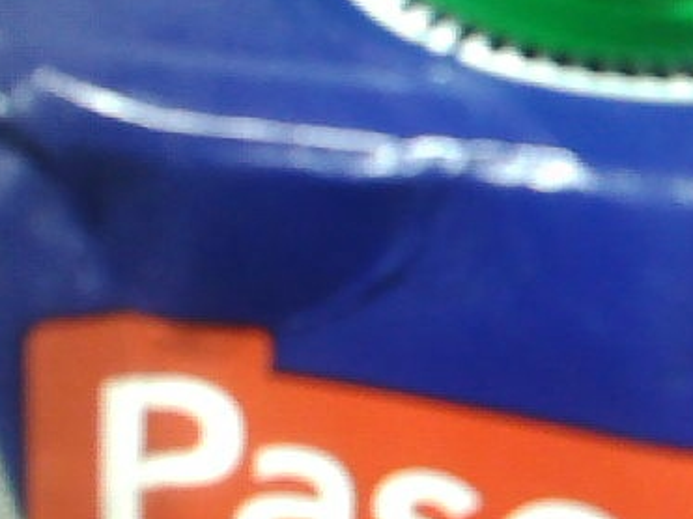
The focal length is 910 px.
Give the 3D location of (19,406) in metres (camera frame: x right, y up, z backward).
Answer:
(-0.022, -0.010, -0.066)

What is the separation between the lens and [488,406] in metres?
0.06

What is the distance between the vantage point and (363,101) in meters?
0.05

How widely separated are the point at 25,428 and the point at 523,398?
0.114 feet

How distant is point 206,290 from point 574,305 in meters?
0.02

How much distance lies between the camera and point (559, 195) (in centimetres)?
5.2

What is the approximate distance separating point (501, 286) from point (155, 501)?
0.03 metres

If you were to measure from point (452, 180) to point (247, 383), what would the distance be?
0.81 inches

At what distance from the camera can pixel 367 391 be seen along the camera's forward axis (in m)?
0.06

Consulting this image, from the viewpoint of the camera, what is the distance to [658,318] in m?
0.05

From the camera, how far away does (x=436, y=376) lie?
5.9 centimetres

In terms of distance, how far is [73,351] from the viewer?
0.06 m

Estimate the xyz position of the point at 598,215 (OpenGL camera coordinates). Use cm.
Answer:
(1.5, 0.3, -5.2)

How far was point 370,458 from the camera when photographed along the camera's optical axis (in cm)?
6.3

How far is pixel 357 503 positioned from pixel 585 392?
0.02m

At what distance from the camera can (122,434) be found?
0.217 ft

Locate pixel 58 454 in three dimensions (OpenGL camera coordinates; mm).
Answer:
(-20, -14, -68)
